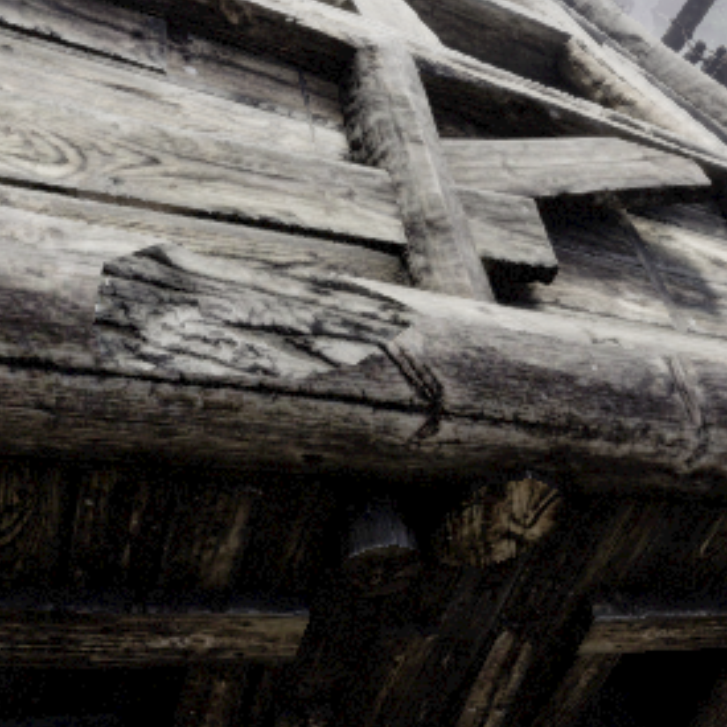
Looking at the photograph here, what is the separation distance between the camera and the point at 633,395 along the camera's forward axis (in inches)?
95.9

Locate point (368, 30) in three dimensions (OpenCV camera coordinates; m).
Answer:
(0.06, -1.49, 3.96)

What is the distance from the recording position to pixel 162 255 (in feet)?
7.25

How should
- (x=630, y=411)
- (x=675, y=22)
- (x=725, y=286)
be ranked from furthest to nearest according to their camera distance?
(x=675, y=22) > (x=725, y=286) > (x=630, y=411)

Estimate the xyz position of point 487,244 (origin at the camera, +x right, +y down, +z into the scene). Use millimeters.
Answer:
(484, -442, 3177)

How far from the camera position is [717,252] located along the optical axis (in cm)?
422

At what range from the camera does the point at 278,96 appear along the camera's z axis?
364 cm

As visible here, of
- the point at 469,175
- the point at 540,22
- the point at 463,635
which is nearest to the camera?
the point at 463,635

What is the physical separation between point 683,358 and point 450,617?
118cm

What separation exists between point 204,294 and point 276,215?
30.7 inches

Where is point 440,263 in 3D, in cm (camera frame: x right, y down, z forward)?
(28, -34, 296)

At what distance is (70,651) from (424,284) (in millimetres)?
1533

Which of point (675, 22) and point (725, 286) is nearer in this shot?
point (725, 286)

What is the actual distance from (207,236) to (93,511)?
960mm

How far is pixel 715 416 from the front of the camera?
100 inches

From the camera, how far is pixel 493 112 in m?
4.11

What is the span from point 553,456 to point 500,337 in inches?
15.1

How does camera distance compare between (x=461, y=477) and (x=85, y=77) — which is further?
(x=85, y=77)

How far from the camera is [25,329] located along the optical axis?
1940 millimetres

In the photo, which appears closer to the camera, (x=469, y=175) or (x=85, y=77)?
(x=85, y=77)

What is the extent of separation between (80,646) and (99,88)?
192cm

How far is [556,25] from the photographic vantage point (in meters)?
6.62

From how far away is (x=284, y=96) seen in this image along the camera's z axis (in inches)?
144
